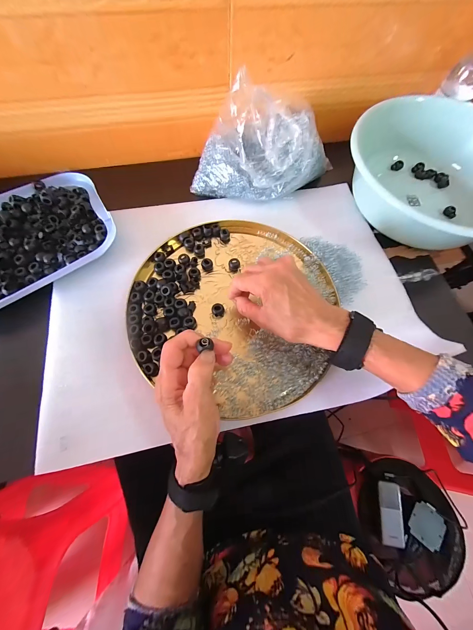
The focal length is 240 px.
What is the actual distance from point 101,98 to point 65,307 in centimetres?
31.4

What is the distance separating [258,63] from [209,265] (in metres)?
0.304

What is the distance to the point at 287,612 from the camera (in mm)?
218

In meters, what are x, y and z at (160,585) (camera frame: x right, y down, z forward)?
(-0.077, 0.273, 0.241)

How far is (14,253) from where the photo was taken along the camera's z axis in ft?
1.076

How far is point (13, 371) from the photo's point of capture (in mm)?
398

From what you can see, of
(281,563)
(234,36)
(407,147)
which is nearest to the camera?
(281,563)

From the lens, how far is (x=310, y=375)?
1.013 ft

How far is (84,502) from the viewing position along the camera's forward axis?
1.824 ft

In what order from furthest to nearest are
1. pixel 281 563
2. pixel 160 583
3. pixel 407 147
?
pixel 407 147 → pixel 281 563 → pixel 160 583

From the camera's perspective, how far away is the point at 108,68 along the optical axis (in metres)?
0.325

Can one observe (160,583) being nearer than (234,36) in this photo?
Yes

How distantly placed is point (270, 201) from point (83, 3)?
323 millimetres

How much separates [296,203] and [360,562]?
20.54 inches

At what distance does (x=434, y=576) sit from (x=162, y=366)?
75.1cm

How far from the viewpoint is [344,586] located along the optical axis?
22.0 centimetres

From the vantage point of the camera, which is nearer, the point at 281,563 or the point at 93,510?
the point at 281,563

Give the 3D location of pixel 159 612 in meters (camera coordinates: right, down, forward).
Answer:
(-0.075, 0.292, 0.234)

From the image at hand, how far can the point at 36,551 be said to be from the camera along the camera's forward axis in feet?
1.418

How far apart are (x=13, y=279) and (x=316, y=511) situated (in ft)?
1.829

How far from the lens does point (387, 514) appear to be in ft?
1.734

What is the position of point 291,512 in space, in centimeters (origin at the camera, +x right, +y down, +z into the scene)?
(8.6, 30.8, 37.2)

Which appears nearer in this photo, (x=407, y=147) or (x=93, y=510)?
(x=407, y=147)
